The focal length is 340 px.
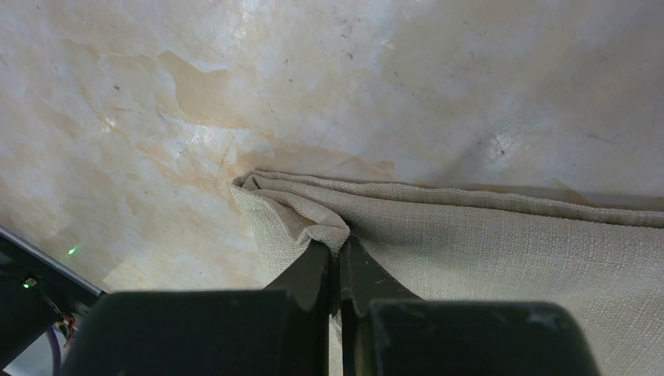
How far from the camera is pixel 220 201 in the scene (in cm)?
17.2

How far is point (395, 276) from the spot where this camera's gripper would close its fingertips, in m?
0.033

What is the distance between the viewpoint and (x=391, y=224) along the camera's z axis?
135 mm

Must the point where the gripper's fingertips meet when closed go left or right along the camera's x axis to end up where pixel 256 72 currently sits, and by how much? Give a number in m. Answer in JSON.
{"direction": "left", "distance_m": 0.030}

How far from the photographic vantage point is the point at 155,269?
0.236 m

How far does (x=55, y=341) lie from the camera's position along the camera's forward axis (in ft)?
1.167

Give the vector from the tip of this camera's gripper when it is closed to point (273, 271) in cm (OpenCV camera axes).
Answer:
(-3.3, 2.3, 2.4)

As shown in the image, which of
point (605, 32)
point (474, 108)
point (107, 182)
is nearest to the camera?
point (605, 32)

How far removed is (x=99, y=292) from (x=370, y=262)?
0.299 metres

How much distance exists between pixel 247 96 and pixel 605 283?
14.8 cm

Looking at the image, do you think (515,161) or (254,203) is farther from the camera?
(254,203)

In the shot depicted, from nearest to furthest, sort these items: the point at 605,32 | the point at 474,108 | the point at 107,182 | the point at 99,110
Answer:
the point at 605,32
the point at 474,108
the point at 99,110
the point at 107,182

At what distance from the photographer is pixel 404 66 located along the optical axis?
10.7 cm

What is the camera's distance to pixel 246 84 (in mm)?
129

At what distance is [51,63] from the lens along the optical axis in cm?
15.5

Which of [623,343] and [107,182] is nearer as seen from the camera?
[623,343]

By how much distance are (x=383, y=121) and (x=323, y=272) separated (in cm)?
5.8

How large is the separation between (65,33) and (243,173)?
9.4 cm

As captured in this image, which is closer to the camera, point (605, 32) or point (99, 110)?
point (605, 32)

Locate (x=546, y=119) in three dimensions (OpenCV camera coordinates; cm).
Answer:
(6.4, -2.1, 10.2)

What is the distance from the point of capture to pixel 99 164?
18.7 centimetres

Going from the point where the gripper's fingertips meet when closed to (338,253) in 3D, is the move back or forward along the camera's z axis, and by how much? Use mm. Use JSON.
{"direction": "back", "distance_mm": 39}

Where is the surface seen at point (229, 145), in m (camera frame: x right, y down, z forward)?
(-0.047, -0.019, 0.148)

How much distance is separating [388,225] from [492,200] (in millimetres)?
40

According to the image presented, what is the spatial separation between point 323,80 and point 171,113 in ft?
0.248

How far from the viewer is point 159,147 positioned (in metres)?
0.164

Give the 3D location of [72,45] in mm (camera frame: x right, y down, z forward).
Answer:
(-115, -62, 145)
